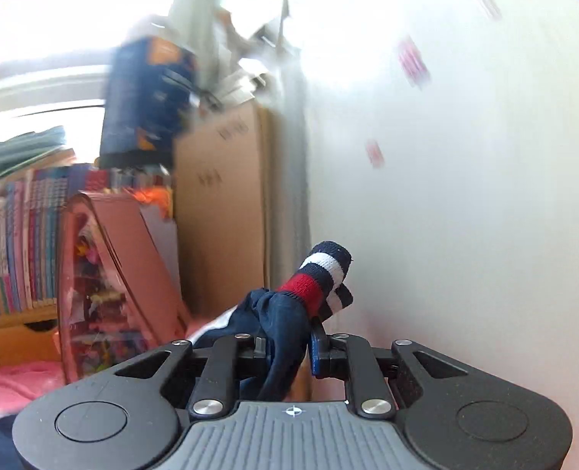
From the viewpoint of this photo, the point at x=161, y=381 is 61 millimeters away.
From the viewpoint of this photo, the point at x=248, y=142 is 269 millimeters away.
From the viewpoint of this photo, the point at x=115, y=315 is 226 millimeters away.
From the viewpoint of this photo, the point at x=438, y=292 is 162 millimeters away.
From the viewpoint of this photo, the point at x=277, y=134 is 259 millimeters away.
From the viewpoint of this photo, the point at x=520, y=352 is 117 millimeters away.
